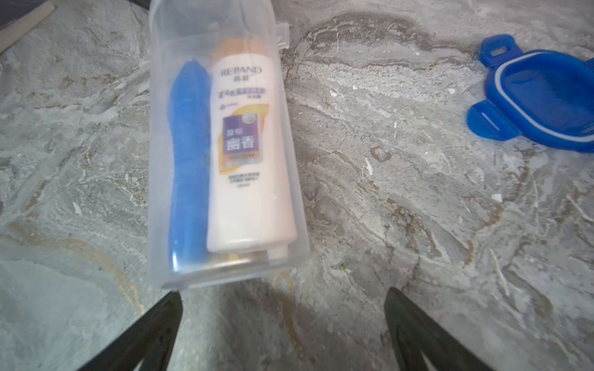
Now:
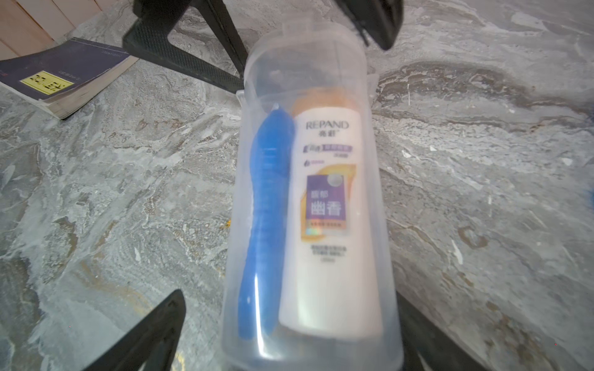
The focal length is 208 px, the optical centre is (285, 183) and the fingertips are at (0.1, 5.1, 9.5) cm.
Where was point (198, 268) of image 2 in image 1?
[143, 210]
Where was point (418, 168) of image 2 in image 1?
[342, 104]
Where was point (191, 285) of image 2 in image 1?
[138, 225]
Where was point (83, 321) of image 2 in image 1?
[23, 276]
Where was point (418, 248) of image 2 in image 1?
[339, 167]
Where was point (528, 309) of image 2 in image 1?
[415, 199]
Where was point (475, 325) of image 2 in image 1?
[378, 216]
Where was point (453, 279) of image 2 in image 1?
[364, 187]
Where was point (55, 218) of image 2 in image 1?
out of view
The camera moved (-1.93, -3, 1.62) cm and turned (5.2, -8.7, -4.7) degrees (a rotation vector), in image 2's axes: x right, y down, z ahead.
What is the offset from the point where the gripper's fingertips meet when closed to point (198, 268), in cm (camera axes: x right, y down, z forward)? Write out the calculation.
Same point in image 1: (143, 210)
Lens distortion: small
Without the rotation = (143, 210) rotated by (-5.2, 8.7, 4.7) degrees = (182, 217)
Shift in y = 217 - 268 = -51 px
Pixels from centre = 217 - 183 = 34 px
Depth = (focal length · move down - pixels from centre · move ahead) / shift = (208 · (-3) - 34 · 1.62) / (-51) = (-624 - 55.08) / (-51) = -679.08 / (-51) = 13.3 cm
Right of the camera ≈ -5.6 cm
Down from the camera ≈ 5.1 cm
Offset = (right, down, depth) - fingertips = (-5.6, 5.1, 13.3) - (0.1, 5.1, 9.5) = (-5.7, 0.0, 3.8) cm
Is that point where the fingertips would close? no
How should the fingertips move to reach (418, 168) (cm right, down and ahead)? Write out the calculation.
Same point in image 1: (342, 104)
Lens distortion: small, but non-square pixels can throw off triangulation
Depth by eye ≈ 15.1 cm
Right of the camera = (x - centre x) · depth / focal length = (418 - 285) · 15.1 / 208 = 9.7 cm
Down from the camera = (y - centre y) · depth / focal length = (168 - 183) · 15.1 / 208 = -1.1 cm
Offset = (right, down, depth) - fingertips = (9.7, -1.1, 15.1) - (0.1, 5.1, 9.5) = (9.6, -6.2, 5.6) cm
Is that point where the fingertips would close? no
